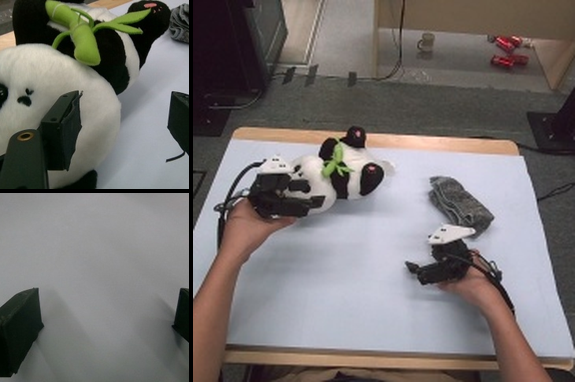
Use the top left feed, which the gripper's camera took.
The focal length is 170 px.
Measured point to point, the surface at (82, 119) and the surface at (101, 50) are 6 cm apart.
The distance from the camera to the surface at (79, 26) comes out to 15 cm.
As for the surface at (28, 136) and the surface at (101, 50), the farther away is the surface at (101, 50).
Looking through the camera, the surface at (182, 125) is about 8 cm away.
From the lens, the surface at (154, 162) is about 19 cm away.
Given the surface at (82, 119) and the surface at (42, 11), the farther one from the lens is the surface at (42, 11).
